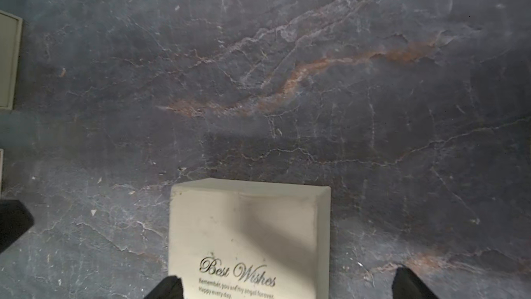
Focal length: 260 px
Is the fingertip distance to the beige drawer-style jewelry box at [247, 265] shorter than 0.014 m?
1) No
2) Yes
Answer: 1
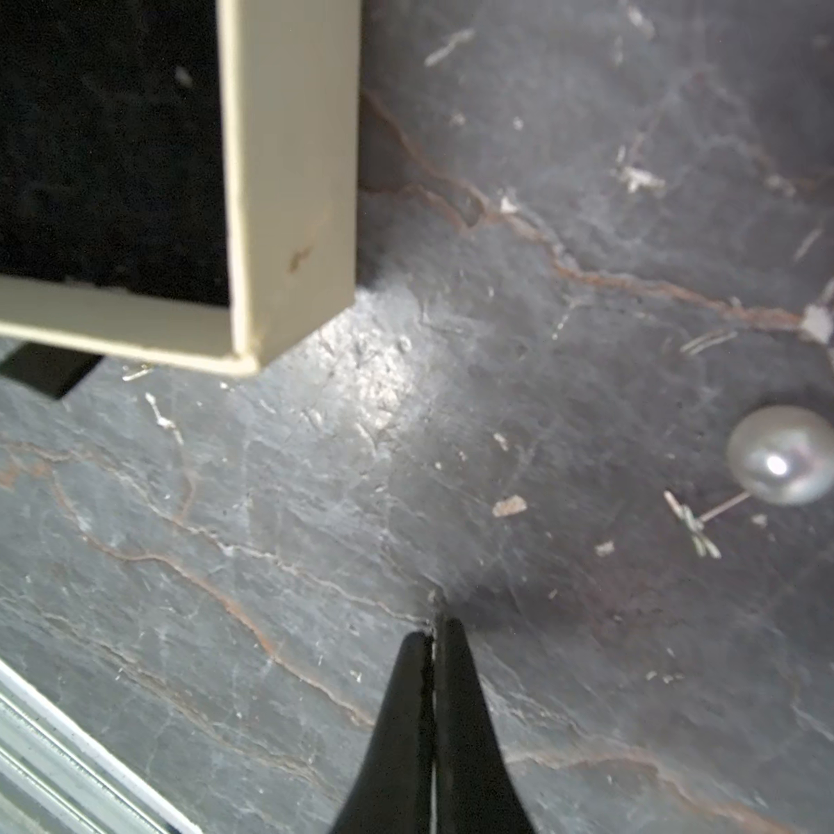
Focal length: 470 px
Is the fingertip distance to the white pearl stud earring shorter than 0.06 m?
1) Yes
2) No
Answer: 2
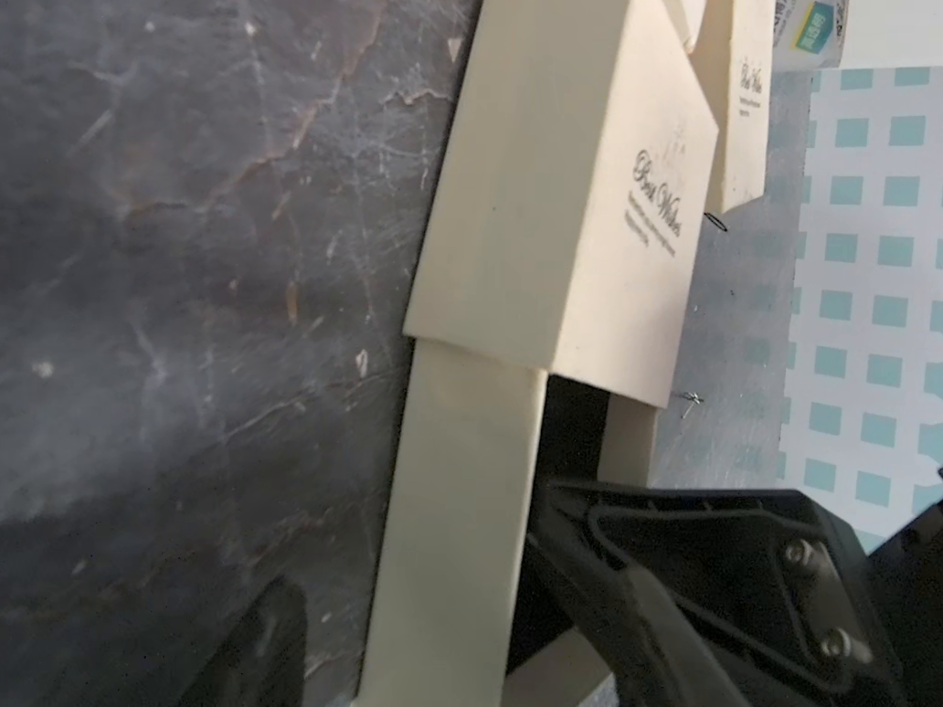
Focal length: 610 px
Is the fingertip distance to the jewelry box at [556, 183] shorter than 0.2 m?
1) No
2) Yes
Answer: 2
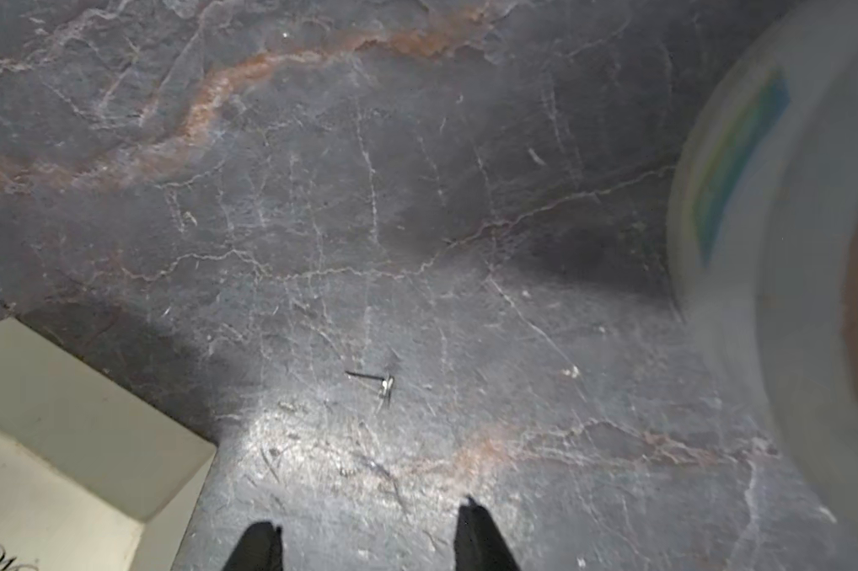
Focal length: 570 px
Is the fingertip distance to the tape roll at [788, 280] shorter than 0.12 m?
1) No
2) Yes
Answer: 2
